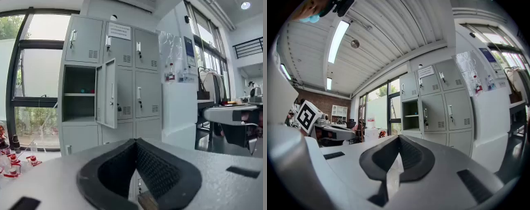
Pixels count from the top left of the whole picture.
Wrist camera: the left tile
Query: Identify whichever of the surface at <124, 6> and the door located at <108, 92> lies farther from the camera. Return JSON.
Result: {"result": "surface at <124, 6>"}
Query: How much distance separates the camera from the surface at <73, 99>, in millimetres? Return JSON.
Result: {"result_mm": 1036}
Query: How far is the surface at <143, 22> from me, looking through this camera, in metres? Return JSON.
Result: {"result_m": 1.39}
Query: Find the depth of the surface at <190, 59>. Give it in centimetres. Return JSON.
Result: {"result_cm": 188}
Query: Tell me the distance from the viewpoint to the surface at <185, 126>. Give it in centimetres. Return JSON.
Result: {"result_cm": 109}
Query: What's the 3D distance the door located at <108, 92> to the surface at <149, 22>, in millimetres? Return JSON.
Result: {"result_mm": 1640}
